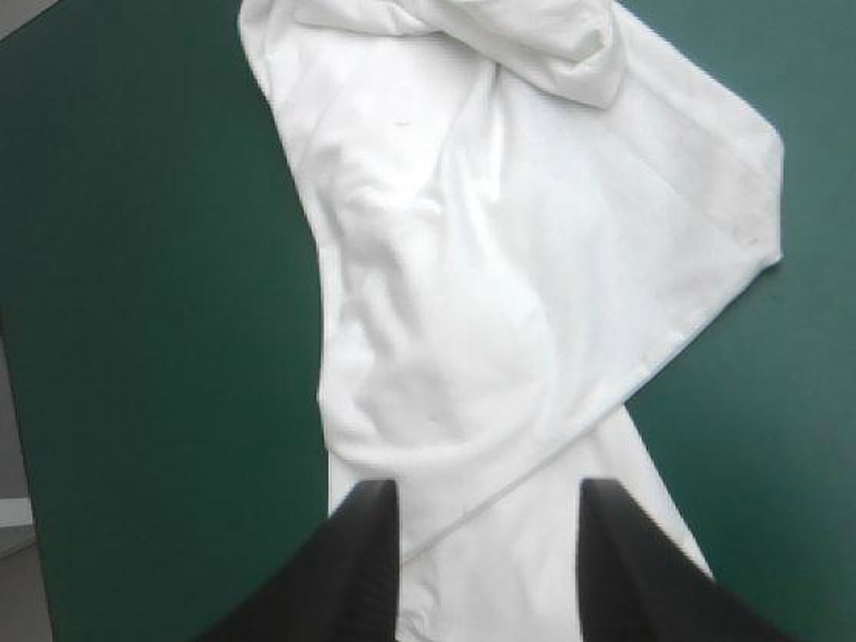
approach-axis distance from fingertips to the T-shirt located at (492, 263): 11 in.
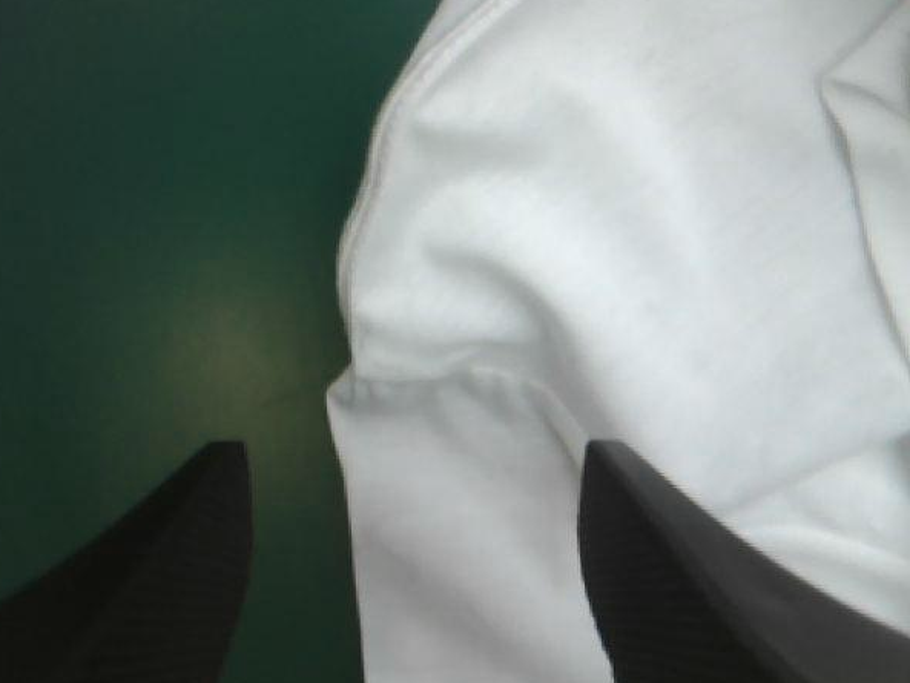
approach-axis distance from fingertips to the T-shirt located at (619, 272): 2 in.
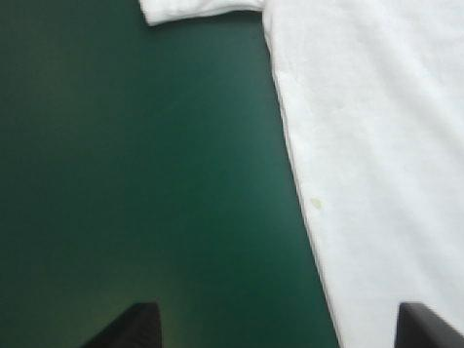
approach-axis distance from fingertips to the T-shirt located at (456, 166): 4 in.
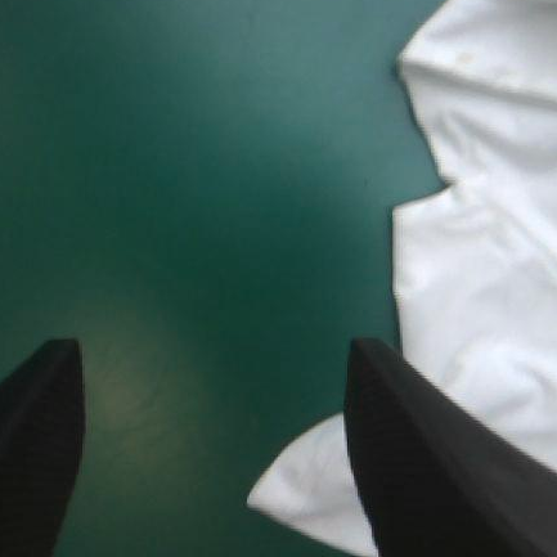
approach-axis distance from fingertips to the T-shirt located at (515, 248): 5 in.
